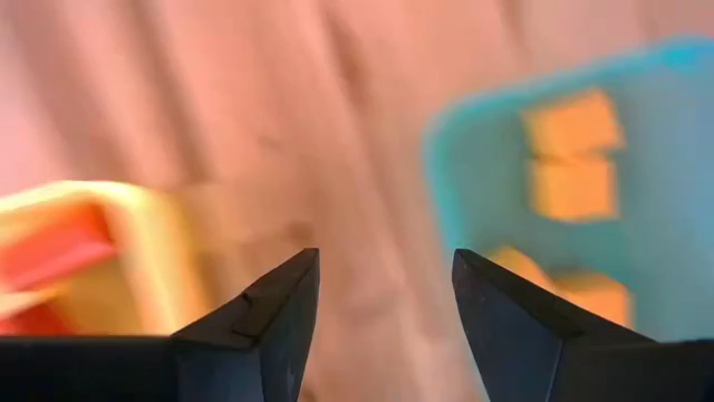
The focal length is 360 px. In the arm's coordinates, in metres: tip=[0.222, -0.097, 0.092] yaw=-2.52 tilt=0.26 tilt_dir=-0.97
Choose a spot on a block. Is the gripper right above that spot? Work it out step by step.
Block: pixel (571, 126)
Going straight down, the gripper lands at: (376, 220)
Gap right in the picture ≈ 0.098 m
Gap up in the picture ≈ 0.051 m
Picture right, in the arm's axes = (cos(yaw), sin(yaw)) = (cos(-2.52), sin(-2.52)) = (-0.813, -0.582)
Picture up, in the arm's axes = (-sin(yaw), cos(yaw)) = (0.582, -0.813)
Move = gap right · picture right + gap up · picture up = 0.098 · (-0.813, -0.582) + 0.051 · (0.582, -0.813) = (-0.050, -0.098) m
Target = tip + move = (0.222, -0.097) + (-0.050, -0.098) = (0.172, -0.195) m
Distance to move = √((-0.050)² + (-0.098)²) = 0.110 m
Lined up (within 0.02 m)? 0.110 ≥ 0.02, so no
